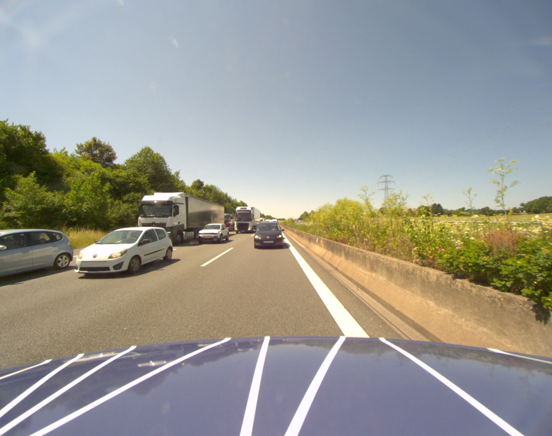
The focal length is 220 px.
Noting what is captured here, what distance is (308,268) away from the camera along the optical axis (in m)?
8.00

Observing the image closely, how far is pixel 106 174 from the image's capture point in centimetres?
2754

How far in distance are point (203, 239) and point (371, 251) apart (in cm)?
1353

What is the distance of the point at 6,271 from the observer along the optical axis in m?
5.99

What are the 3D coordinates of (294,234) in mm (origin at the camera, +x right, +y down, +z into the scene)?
(1912, 1767, 23682)

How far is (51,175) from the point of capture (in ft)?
73.9

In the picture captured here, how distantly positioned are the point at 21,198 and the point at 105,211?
632 cm

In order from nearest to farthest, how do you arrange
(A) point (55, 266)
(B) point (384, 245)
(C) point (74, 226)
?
(B) point (384, 245) < (A) point (55, 266) < (C) point (74, 226)

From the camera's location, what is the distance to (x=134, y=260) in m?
6.89

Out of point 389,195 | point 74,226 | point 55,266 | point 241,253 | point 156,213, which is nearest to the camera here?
point 389,195

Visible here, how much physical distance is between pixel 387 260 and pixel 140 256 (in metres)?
7.31

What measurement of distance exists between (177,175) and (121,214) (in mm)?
27512

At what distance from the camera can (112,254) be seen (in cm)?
651

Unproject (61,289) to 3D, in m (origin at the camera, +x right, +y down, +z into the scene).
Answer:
(-5.88, 1.95, 5.82)

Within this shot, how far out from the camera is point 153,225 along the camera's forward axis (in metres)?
15.0

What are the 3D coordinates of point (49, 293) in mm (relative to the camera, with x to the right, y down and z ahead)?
(-5812, 1921, 5424)

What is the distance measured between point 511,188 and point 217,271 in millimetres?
7273

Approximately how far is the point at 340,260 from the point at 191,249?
10.1 meters

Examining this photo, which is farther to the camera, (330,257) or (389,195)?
(330,257)

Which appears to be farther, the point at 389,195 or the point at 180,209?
the point at 180,209

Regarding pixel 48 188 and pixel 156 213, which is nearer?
pixel 156 213

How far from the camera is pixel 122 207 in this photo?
82.2ft

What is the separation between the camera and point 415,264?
3.66m
